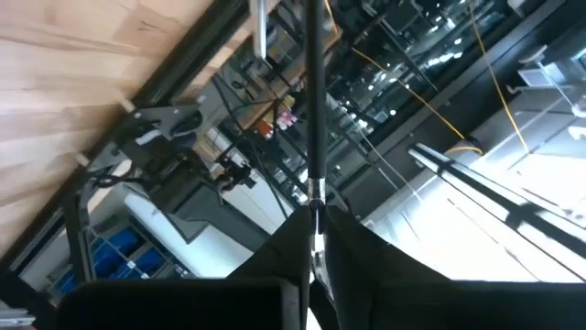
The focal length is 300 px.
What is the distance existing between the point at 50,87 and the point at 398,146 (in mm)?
4467

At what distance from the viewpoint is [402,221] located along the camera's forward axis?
4028 millimetres

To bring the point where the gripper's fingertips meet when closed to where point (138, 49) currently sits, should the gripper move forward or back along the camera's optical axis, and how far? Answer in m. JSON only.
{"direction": "forward", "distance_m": 0.208}

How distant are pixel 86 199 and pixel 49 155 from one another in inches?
5.02

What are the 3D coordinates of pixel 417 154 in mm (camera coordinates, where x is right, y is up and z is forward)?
(1470, 161, 3563)

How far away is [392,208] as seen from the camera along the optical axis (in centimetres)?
440.8

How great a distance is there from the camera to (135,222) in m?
4.340

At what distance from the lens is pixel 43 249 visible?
525 millimetres

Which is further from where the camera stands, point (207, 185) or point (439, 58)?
point (439, 58)

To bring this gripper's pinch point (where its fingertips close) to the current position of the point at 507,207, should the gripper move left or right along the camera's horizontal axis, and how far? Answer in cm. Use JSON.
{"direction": "right", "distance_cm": 134.0}

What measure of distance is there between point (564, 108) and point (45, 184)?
4517 millimetres

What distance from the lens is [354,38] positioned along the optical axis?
3.811 metres

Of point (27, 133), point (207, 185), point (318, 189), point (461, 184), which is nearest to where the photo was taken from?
point (318, 189)

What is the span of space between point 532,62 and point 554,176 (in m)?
1.778

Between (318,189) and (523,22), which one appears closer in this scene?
(318,189)

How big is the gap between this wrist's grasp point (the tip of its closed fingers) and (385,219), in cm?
449.6

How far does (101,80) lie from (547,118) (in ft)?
14.494

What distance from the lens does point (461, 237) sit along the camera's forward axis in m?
3.119

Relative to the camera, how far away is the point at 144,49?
12.75 inches

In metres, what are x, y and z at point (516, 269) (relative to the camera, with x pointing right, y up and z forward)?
(1.879, -0.863, 2.483)

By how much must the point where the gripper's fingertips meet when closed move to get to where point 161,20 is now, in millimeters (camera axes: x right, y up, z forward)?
(-149, 172, 197)

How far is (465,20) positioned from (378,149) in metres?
2.006

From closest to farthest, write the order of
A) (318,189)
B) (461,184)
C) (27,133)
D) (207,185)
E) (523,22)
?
(318,189) < (27,133) < (207,185) < (461,184) < (523,22)

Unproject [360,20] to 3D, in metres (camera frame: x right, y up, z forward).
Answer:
(0.834, 1.875, 3.761)

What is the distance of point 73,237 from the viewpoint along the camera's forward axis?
454 mm

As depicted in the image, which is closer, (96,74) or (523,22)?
(96,74)

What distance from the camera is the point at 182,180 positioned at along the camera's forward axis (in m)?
0.414
